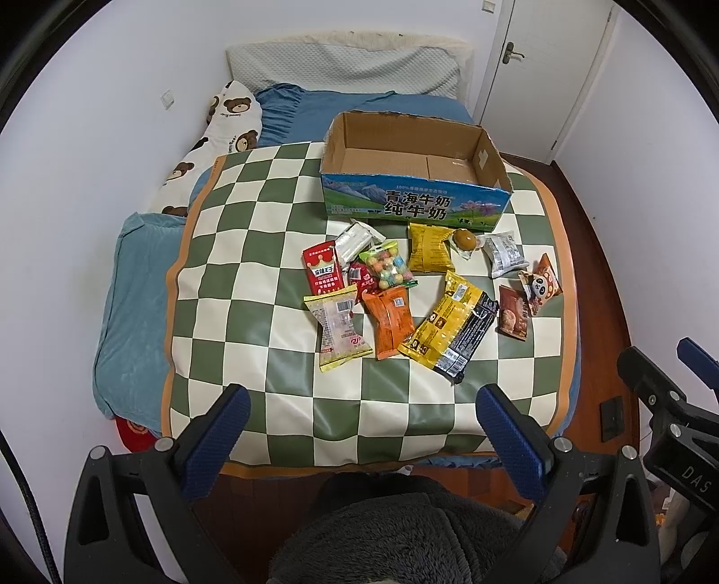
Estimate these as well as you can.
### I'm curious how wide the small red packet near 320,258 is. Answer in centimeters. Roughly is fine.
5

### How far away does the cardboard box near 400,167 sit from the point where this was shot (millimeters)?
568

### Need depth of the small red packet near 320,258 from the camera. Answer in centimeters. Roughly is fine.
44

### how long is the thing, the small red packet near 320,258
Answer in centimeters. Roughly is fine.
8

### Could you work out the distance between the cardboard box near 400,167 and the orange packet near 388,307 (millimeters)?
343

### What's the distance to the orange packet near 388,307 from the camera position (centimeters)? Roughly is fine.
43

